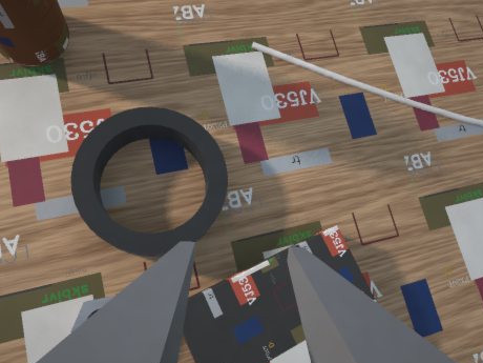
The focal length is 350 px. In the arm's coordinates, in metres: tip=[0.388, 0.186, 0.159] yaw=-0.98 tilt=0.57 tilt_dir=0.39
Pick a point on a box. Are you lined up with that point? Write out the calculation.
Box: at (261, 328)
Where the gripper would land: (215, 262)
Gap right in the picture ≈ 0.030 m
Gap up in the picture ≈ -0.042 m
Picture right, in the arm's axes = (cos(yaw), sin(yaw)) = (cos(-0.98), sin(-0.98)) = (0.557, -0.830)
Picture up, in the arm's axes = (-sin(yaw), cos(yaw)) = (0.830, 0.557)
Move = gap right * picture right + gap up * picture up = 0.030 * (0.557, -0.830) + (-0.042) * (0.830, 0.557) = (-0.018, -0.048) m
New position = tip + move = (0.388, 0.186) + (-0.018, -0.048) = (0.370, 0.138) m
Distance to move = sqrt((-0.018)^2 + (-0.048)^2) = 0.051 m
Lined up (within 0.02 m)? 0.051 >= 0.02, so no
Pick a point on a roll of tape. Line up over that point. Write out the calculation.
Roll of tape: at (130, 133)
Where the gripper would land: (215, 262)
Gap right in the picture ≈ -0.067 m
Gap up in the picture ≈ 0.086 m
Picture right, in the arm's axes = (cos(yaw), sin(yaw)) = (cos(-0.98), sin(-0.98)) = (0.557, -0.830)
Picture up, in the arm's axes = (-sin(yaw), cos(yaw)) = (0.830, 0.557)
Move = gap right * picture right + gap up * picture up = -0.067 * (0.557, -0.830) + 0.086 * (0.830, 0.557) = (0.034, 0.104) m
New position = tip + move = (0.388, 0.186) + (0.034, 0.104) = (0.422, 0.290) m
Distance to move = sqrt(0.034^2 + 0.104^2) = 0.109 m
Lined up to begin with (within 0.02 m)? 0.109 >= 0.02, so no
